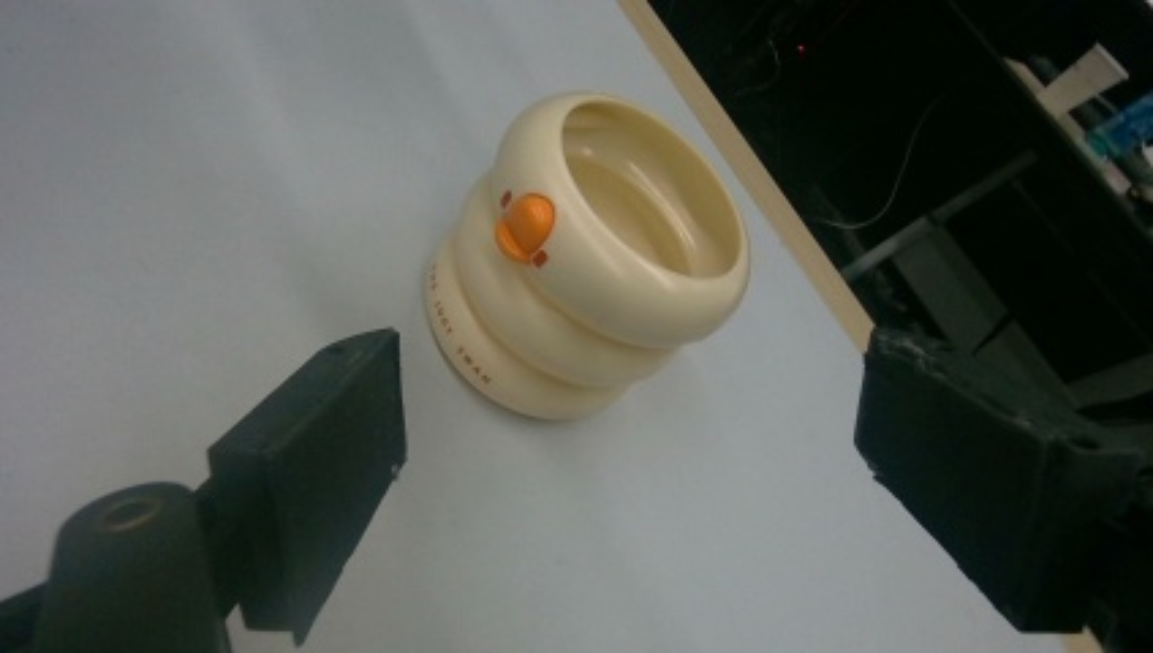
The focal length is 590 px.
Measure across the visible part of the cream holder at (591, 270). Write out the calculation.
Real size ≈ 12.4 cm
Opposite edges: (465, 375), (691, 148)
Size in pixels = sqrt((691 - 465)^2 + (375 - 148)^2) = 320 px
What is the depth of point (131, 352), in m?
0.18
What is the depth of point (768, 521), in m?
0.29
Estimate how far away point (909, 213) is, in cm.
149.9
